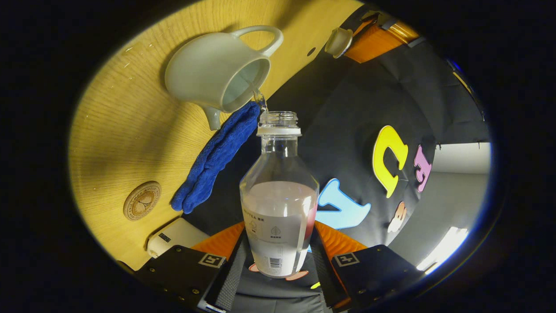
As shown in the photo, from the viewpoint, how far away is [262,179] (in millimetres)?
84

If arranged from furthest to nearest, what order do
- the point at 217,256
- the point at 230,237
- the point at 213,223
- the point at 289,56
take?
the point at 213,223 → the point at 289,56 → the point at 230,237 → the point at 217,256

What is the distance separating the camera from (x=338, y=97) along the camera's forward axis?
499 millimetres

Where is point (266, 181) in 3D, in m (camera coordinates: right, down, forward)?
(-0.007, 0.017, 0.082)

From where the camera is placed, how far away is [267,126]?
0.273 feet

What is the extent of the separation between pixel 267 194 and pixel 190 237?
0.369m

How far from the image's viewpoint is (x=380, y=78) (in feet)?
1.457

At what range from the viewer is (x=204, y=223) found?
39.4cm

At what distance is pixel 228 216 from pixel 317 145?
403 millimetres

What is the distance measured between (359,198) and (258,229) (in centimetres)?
54.1

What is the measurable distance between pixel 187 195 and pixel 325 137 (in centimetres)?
45.7

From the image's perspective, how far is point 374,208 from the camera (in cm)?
49.1

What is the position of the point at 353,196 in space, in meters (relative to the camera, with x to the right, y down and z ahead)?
(0.294, 0.173, 0.470)

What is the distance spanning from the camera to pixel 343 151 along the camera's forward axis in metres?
0.474

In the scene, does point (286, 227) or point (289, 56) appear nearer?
point (286, 227)

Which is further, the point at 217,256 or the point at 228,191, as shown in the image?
the point at 228,191

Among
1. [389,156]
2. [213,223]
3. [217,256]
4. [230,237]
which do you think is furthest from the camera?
[389,156]

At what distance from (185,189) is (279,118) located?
10.98 inches

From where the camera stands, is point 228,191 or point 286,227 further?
point 228,191

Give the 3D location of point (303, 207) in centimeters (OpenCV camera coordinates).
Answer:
(1.5, 3.4, 7.7)

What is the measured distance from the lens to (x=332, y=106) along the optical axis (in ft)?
1.609

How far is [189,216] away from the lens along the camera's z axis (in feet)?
1.273

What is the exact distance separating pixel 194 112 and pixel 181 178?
0.160 meters
